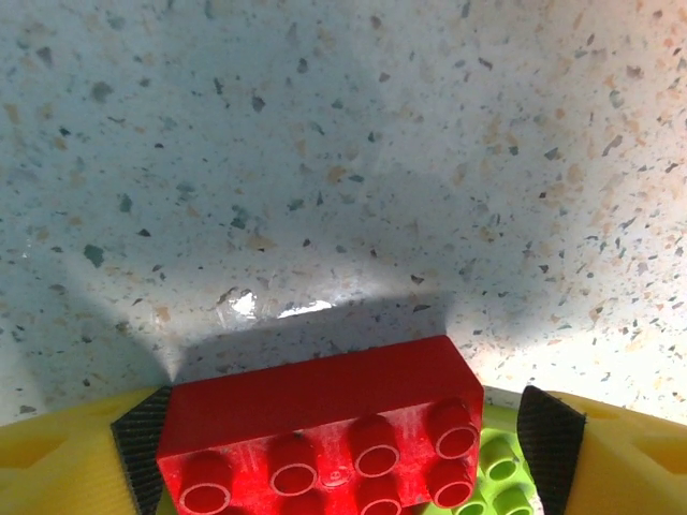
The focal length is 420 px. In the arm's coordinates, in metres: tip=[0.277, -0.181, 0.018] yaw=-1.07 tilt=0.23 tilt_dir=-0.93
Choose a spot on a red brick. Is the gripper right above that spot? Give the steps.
Red brick: at (322, 424)
Going straight down, the gripper lands at: (349, 410)
Gap right in the picture ≈ -0.007 m
Gap up in the picture ≈ 0.007 m, ignoring height (the point only appears below the landing spot because of the viewpoint)
Picture right, in the arm's axes = (cos(yaw), sin(yaw)) = (cos(-1.07), sin(-1.07)) = (0.480, -0.877)
Picture up, in the arm's axes = (-sin(yaw), cos(yaw)) = (0.877, 0.480)
Move = gap right · picture right + gap up · picture up = -0.007 · (0.480, -0.877) + 0.007 · (0.877, 0.480) = (0.003, 0.009) m
Target = tip + move = (0.277, -0.181) + (0.003, 0.009) = (0.280, -0.172) m
Length of the move = √(0.003² + 0.009²) = 0.009 m
Lined up (within 0.02 m)? 0.009 < 0.02, so yes
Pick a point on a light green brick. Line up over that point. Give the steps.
Light green brick: at (499, 472)
Going straight down, the gripper lands at: (349, 410)
Gap right in the picture ≈ 0.038 m
Gap up in the picture ≈ -0.026 m
Picture right, in the arm's axes = (cos(yaw), sin(yaw)) = (cos(-1.07), sin(-1.07)) = (0.480, -0.877)
Picture up, in the arm's axes = (-sin(yaw), cos(yaw)) = (0.877, 0.480)
Move = gap right · picture right + gap up · picture up = 0.038 · (0.480, -0.877) + (-0.026) · (0.877, 0.480) = (-0.005, -0.046) m
Target = tip + move = (0.277, -0.181) + (-0.005, -0.046) = (0.272, -0.227) m
Length of the move = √((-0.005)² + (-0.046)²) = 0.046 m
Already lined up (within 0.02 m)? 0.046 ≥ 0.02, so no
